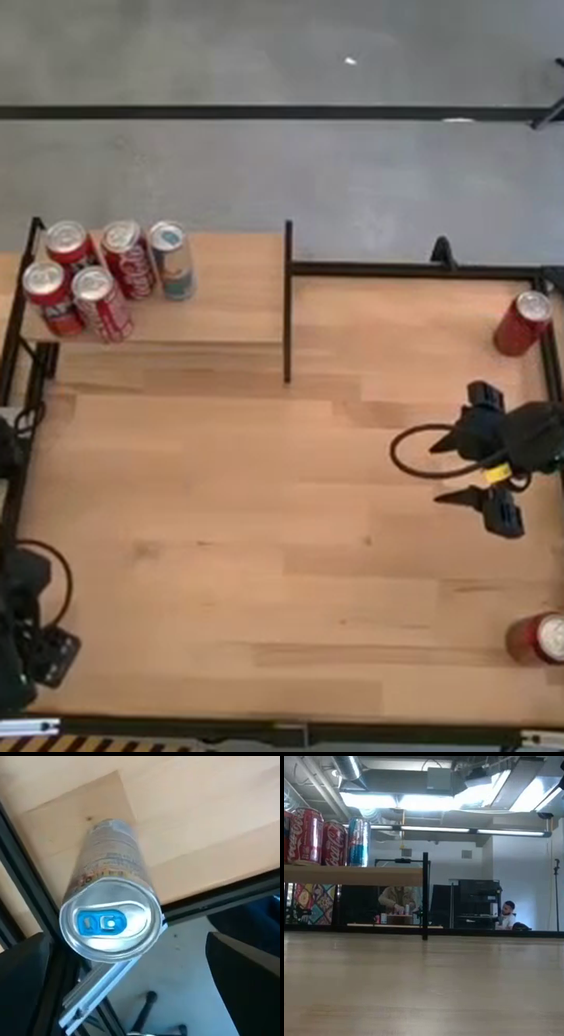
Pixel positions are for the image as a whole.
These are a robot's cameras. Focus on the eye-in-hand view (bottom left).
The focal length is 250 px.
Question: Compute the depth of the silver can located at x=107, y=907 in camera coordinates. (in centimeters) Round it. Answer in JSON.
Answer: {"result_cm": 12}

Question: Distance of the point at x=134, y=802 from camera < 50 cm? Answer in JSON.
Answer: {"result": true}

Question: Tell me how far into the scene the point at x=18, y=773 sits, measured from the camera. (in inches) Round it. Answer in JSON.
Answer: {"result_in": 9}

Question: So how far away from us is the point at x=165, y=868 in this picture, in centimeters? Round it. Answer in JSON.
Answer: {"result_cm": 28}

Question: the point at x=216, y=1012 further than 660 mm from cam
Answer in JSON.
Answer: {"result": true}

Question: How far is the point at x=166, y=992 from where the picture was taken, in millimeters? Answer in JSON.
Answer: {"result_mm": 1385}

